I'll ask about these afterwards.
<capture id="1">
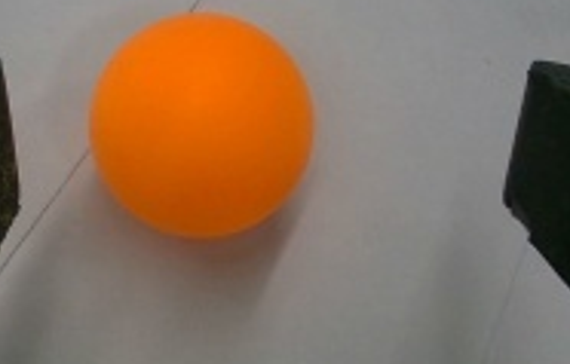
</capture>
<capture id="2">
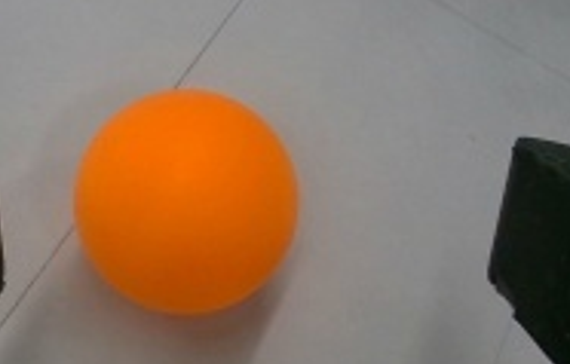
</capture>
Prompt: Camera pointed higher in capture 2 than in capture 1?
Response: yes

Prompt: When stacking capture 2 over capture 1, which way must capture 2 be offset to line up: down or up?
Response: up

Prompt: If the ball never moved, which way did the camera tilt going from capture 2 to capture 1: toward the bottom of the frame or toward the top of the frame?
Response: toward the bottom of the frame

